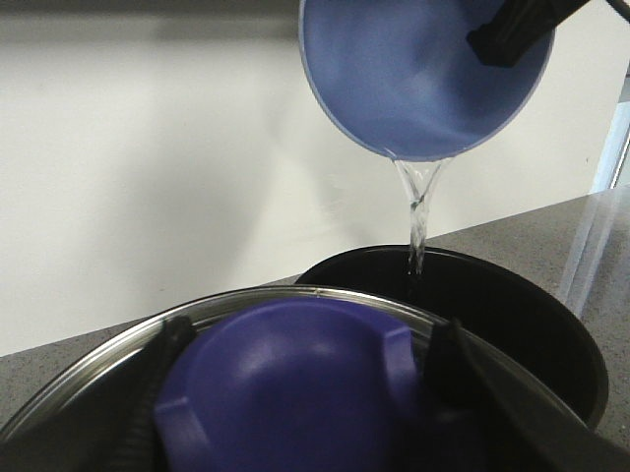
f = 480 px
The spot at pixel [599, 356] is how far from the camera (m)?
0.251 m
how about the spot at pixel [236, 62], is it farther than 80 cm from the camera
no
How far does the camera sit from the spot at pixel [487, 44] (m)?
0.259 m
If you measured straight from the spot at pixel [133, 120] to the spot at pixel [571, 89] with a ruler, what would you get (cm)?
55.3 cm
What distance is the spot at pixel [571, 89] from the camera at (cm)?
64.6 cm
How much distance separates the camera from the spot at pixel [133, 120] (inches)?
15.6 in
